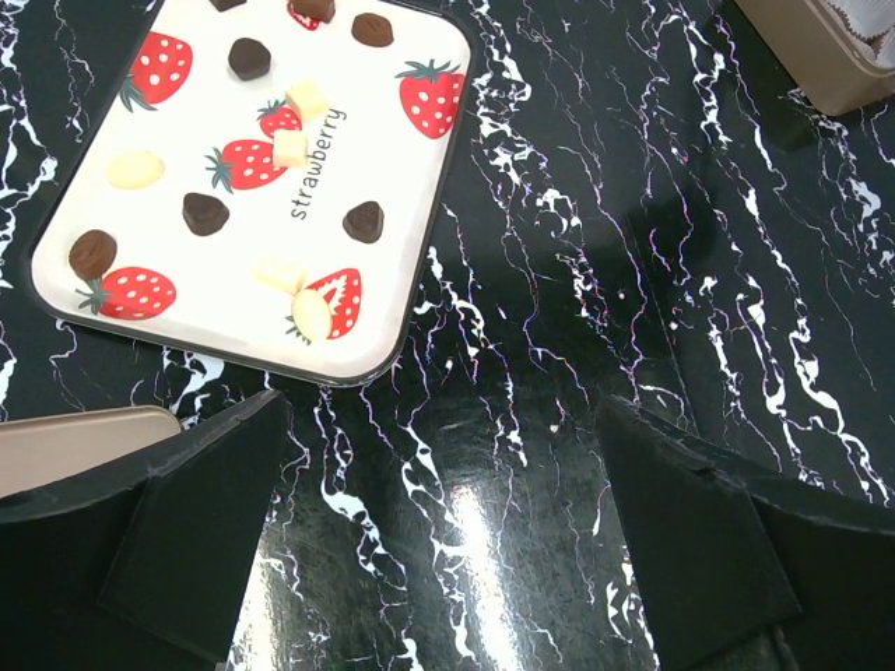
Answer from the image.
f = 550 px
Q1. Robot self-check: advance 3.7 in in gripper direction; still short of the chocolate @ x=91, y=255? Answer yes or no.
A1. Yes.

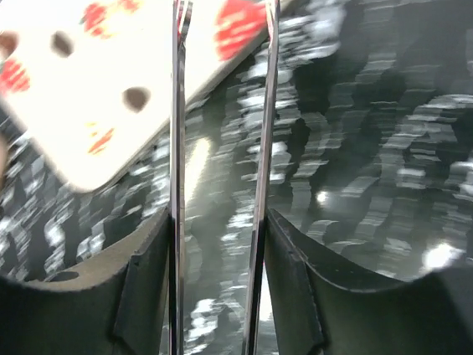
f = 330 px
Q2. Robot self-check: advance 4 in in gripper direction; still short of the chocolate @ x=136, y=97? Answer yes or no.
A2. Yes.

